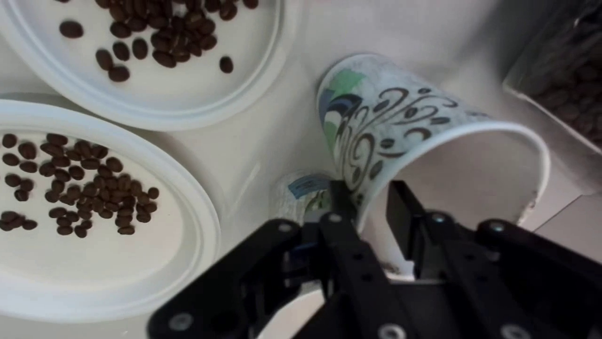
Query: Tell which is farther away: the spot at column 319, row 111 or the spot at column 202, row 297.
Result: the spot at column 319, row 111
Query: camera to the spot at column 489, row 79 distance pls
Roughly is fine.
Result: 24cm
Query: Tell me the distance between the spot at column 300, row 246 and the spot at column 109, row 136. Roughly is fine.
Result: 15cm
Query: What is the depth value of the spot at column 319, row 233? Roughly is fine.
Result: 12cm
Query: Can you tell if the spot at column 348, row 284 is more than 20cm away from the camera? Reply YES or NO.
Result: NO
